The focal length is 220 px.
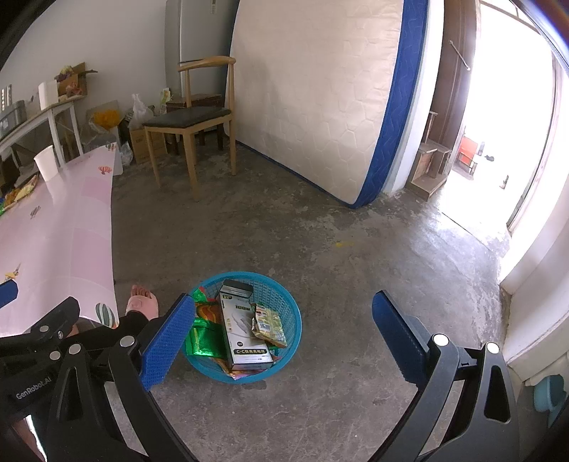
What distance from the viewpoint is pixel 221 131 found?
4.942ft

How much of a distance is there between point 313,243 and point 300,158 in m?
0.576

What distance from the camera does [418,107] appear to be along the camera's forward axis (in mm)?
826

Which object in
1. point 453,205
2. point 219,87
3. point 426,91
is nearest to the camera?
point 426,91

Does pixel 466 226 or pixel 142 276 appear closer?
pixel 142 276

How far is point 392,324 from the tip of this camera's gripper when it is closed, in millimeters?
67

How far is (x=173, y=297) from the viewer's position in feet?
2.148

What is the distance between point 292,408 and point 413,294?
595 millimetres

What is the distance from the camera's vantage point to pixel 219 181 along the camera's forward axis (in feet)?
4.001

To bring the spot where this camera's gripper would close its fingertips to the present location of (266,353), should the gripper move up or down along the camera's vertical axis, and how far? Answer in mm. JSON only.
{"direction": "down", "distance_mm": 184}

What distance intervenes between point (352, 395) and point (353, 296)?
13.30 inches

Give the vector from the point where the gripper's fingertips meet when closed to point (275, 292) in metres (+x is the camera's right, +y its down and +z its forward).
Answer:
(-0.015, 0.092, 0.348)

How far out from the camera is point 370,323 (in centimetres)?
62.8

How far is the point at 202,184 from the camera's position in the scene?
1.194 m

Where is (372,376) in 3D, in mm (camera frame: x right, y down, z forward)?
(260, 407, 496)

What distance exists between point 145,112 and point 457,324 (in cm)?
223.5

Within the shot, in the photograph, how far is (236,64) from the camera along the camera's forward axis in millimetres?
1305

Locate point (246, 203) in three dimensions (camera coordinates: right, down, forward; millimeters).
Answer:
(-173, -158, 1067)

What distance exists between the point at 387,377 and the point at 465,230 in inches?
44.08

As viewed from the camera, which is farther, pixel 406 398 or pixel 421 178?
pixel 421 178

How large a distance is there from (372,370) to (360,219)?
71.8 centimetres

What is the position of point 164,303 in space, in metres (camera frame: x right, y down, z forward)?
(-0.392, 0.228, 0.634)

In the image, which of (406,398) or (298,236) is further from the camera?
(298,236)

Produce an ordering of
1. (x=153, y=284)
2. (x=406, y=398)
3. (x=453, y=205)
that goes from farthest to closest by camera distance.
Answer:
(x=453, y=205)
(x=153, y=284)
(x=406, y=398)

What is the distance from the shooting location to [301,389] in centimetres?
47.6

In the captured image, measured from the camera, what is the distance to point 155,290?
2.185ft

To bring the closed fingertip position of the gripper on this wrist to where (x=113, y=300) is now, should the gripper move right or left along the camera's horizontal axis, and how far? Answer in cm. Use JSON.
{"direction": "left", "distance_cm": 21.2}
